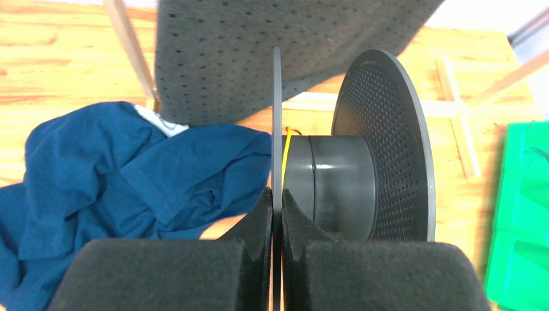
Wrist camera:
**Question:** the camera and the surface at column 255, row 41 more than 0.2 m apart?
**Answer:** yes

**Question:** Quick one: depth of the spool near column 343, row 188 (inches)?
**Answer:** 7.0 in

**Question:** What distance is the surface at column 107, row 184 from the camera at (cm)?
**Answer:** 40.1 cm

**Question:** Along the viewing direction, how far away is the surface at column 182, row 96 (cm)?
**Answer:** 31.7 cm

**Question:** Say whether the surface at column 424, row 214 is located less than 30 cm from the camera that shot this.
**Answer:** yes

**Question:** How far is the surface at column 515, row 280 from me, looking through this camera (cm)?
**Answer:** 48.8 cm

